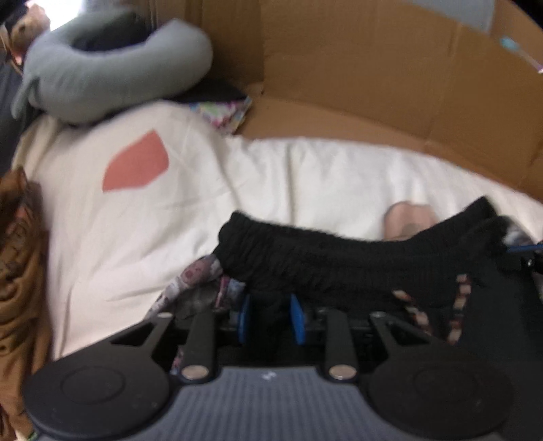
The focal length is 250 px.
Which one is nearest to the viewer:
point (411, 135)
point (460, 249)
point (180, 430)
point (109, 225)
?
point (180, 430)

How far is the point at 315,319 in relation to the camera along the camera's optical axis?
0.101m

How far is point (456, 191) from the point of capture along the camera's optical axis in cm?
23.8

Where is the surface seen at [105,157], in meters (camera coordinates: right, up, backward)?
(-0.167, 0.082, -0.205)

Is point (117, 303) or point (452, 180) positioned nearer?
point (117, 303)

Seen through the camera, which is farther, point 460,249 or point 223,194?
point 223,194

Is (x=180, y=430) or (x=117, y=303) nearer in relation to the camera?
(x=180, y=430)

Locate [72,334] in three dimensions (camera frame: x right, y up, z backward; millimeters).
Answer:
(-172, -84, -155)

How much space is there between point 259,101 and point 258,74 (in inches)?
2.24

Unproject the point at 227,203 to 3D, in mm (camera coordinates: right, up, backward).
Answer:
(-38, 32, -223)

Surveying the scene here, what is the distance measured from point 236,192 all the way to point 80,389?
20.7cm

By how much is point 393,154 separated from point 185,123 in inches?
9.68

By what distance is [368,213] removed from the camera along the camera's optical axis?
21.8cm

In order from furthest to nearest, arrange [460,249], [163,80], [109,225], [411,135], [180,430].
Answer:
[411,135]
[163,80]
[109,225]
[460,249]
[180,430]

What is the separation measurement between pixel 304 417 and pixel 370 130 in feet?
1.282

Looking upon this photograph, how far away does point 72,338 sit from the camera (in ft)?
0.505

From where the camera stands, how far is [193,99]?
10.89 inches

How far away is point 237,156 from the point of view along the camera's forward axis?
0.260 m

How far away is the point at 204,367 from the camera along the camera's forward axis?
0.060 metres

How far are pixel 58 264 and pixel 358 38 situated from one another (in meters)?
0.467

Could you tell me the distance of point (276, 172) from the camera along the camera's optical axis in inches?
9.63

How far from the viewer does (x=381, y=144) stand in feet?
1.050

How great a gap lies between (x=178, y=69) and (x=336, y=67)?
237 millimetres
